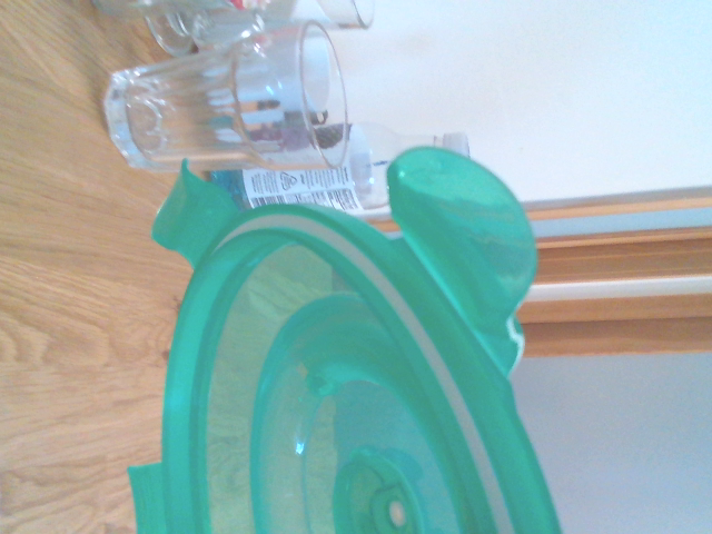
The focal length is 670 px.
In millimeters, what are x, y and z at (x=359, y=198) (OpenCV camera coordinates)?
(2, -50, 534)

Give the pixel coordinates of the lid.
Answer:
(333, 389)

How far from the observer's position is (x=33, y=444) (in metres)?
0.348

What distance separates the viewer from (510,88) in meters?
0.655

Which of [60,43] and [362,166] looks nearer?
[60,43]

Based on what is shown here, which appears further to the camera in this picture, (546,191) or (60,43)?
(546,191)

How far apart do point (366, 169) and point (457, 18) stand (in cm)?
18.9

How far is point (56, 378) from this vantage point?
368 millimetres

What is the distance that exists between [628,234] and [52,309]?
655 millimetres

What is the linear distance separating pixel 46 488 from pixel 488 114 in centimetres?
51.5

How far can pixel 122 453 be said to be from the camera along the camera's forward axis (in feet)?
1.380

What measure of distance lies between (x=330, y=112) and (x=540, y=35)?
0.259m

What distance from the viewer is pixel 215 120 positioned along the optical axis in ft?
1.330

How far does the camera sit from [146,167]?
0.441 meters

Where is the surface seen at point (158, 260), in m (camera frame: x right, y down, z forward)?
(-0.139, 0.000, 0.472)

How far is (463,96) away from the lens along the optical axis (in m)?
0.670

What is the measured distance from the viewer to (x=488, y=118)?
0.685 m

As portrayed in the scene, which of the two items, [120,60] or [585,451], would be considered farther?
[585,451]
